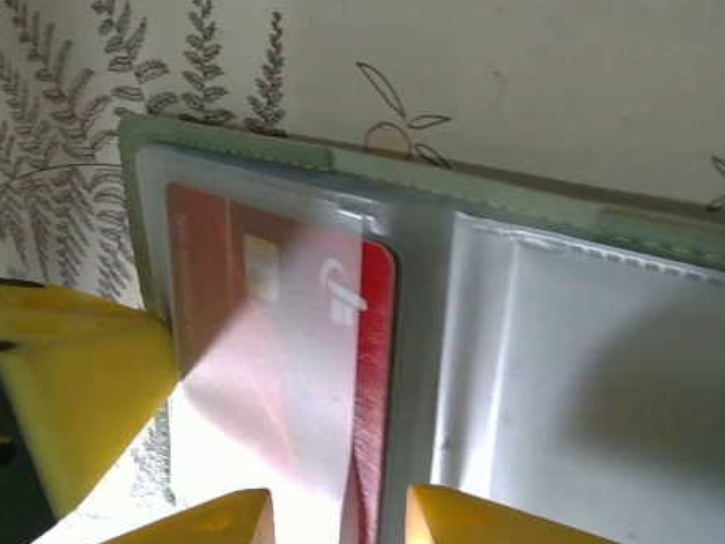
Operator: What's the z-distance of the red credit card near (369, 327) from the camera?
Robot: 10.0cm
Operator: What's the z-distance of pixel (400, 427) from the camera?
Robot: 10.7cm
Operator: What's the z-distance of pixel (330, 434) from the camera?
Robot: 11.3cm
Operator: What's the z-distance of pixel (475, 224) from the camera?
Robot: 9.1cm
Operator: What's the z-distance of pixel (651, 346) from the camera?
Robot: 8.1cm
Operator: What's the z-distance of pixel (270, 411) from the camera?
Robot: 12.2cm
